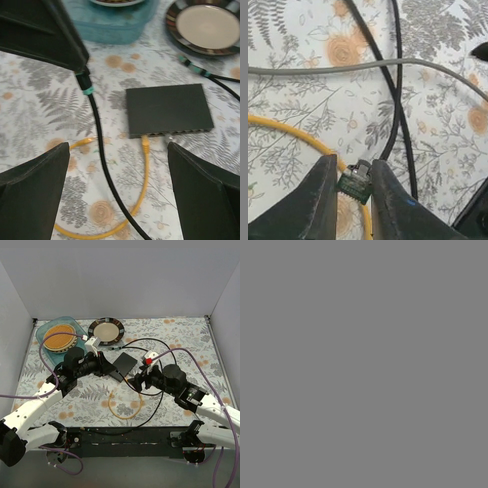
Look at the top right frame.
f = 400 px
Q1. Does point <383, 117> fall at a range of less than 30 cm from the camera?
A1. No

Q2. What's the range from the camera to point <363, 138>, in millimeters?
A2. Roughly 429 mm from the viewpoint.

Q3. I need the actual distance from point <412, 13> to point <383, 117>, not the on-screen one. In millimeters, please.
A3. My estimate is 155 mm.

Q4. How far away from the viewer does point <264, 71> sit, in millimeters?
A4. Its depth is about 365 mm.

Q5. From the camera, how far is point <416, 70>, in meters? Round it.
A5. 0.50 m.

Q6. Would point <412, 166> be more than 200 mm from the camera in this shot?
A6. Yes

